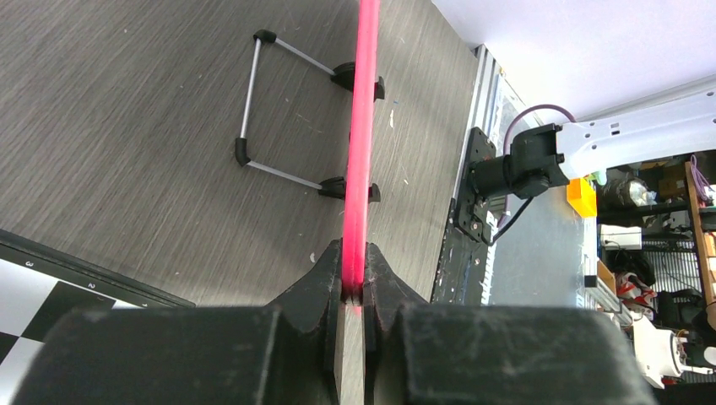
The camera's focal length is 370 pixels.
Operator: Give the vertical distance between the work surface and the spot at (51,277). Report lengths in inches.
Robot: 0.8
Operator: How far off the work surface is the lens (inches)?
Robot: 12.6
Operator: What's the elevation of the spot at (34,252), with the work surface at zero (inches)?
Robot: 0.7
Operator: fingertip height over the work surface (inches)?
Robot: 8.1
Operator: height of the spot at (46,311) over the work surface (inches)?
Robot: 0.8
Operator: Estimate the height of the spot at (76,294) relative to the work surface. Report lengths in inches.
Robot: 0.8
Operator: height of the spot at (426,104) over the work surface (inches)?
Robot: 0.0
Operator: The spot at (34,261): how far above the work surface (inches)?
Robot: 0.7
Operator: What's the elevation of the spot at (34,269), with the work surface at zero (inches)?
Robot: 0.8
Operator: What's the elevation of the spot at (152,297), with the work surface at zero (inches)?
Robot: 0.7
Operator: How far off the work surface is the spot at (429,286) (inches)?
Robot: 0.0
